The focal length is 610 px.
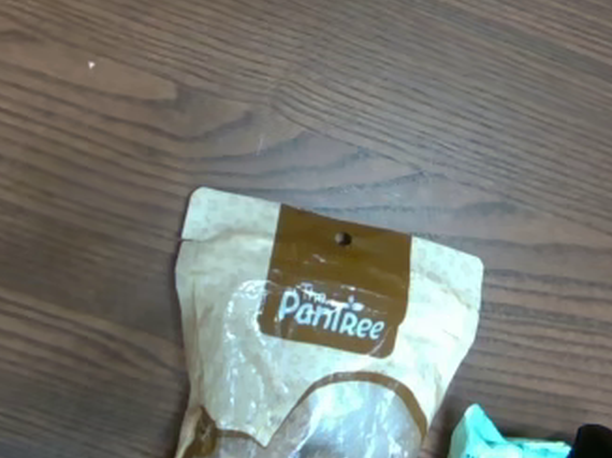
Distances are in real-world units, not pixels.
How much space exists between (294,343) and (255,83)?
13.2 centimetres

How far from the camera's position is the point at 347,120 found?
12.49 inches

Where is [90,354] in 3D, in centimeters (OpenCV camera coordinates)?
(-10.6, 6.1, 29.1)

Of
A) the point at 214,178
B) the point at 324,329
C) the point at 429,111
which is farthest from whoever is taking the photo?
the point at 429,111

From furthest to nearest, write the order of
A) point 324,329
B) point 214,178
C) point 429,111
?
point 429,111, point 214,178, point 324,329

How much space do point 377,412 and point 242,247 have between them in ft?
0.331

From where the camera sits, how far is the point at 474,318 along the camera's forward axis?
31.4 centimetres

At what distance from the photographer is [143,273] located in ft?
0.973

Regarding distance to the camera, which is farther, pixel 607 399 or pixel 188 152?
pixel 607 399

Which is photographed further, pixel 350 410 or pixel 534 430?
pixel 534 430

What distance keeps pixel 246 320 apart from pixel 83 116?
129mm

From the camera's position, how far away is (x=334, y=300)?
285 millimetres

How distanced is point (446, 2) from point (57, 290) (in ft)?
0.821

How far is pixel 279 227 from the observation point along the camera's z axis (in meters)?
0.293

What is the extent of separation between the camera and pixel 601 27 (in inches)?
13.53

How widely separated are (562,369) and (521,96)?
0.485 ft

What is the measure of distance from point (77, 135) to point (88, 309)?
8.6 cm

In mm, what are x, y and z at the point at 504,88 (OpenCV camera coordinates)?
(105, -75, 332)

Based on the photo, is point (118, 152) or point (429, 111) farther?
point (429, 111)

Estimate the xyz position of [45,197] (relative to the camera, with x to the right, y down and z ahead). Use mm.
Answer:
(-128, -16, 290)

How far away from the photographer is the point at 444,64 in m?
0.327

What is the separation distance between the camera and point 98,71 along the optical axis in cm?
29.7

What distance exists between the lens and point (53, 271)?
0.950 feet
